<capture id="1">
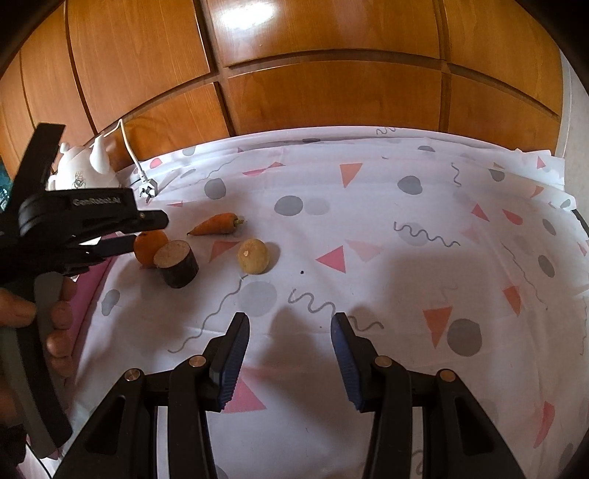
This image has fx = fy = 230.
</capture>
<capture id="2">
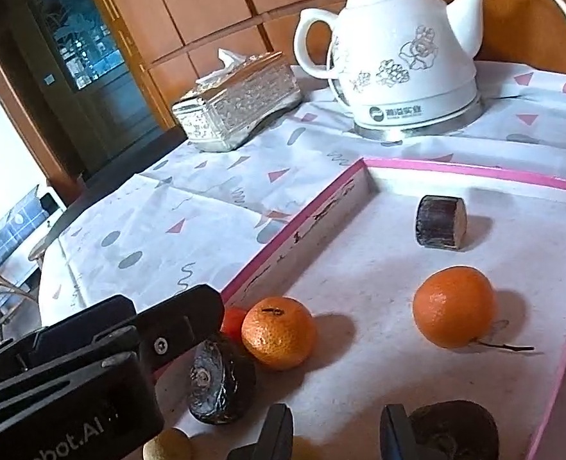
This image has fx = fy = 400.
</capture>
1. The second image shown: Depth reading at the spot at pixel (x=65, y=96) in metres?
The depth is 3.639 m.
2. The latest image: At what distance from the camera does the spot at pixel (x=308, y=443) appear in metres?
0.162 m from the camera.
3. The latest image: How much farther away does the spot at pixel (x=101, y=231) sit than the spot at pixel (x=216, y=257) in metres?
0.199 m behind.
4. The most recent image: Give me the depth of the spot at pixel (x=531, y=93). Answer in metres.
0.365 m.
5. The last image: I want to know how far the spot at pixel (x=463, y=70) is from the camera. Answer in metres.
The depth is 0.352 m.
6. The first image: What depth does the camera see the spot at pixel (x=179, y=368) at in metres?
It's roughly 0.070 m from the lens.
